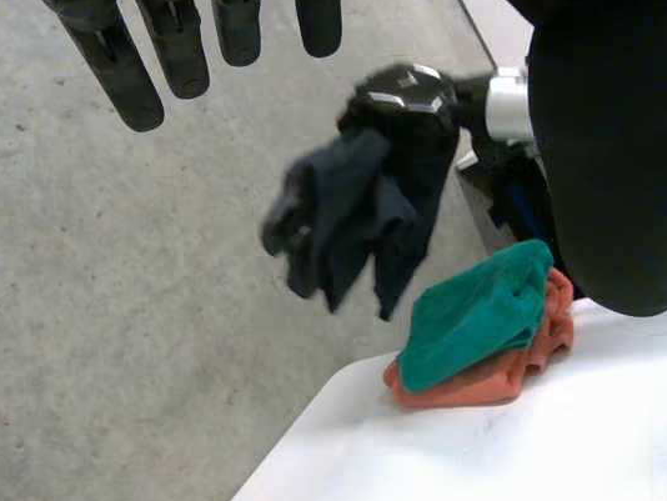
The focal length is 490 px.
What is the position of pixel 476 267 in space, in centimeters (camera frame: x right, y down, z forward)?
(18.5, 2.3, 63.6)

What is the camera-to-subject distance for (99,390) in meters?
0.63

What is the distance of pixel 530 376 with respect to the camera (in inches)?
22.24

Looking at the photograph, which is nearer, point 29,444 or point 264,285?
point 29,444

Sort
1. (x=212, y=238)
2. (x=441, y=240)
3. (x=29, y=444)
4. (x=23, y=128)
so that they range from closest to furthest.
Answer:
(x=29, y=444)
(x=23, y=128)
(x=212, y=238)
(x=441, y=240)

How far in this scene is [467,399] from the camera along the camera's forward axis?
572 mm

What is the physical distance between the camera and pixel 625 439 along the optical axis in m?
0.41

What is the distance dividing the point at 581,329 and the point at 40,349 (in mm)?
658

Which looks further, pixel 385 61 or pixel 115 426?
pixel 385 61

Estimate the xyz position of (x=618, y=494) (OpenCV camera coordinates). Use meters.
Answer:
(0.216, 0.184, 0.370)

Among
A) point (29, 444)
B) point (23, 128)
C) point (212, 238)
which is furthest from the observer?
point (212, 238)

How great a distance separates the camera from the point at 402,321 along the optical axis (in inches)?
45.77

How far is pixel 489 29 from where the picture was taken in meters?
2.29

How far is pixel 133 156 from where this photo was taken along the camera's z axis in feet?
2.55

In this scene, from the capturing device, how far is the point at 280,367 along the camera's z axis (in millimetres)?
852

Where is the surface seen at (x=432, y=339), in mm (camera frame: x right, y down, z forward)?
(123, 109, 608)

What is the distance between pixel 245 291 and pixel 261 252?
0.296 ft

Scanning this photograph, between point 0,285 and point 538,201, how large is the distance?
170.1 centimetres

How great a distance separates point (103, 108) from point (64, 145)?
102 millimetres

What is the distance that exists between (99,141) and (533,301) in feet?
2.13

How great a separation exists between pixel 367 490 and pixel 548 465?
201 mm

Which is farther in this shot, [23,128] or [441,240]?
[441,240]

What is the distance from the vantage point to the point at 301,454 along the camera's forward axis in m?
0.71
